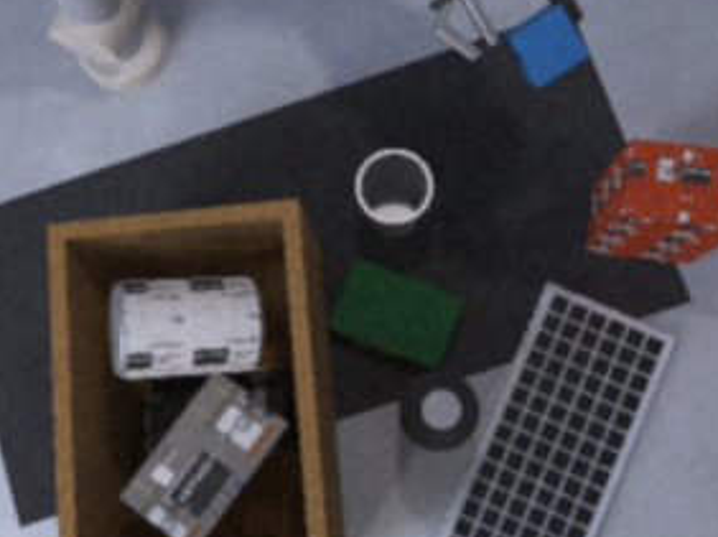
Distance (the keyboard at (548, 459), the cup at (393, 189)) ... 297 millimeters
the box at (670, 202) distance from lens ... 805 millimeters
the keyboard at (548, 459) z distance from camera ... 923 millimeters
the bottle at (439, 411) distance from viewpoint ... 772 millimeters
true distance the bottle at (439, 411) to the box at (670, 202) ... 255 millimeters
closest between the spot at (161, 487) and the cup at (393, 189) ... the spot at (161, 487)
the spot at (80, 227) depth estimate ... 765 millimeters
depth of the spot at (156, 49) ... 984 millimeters
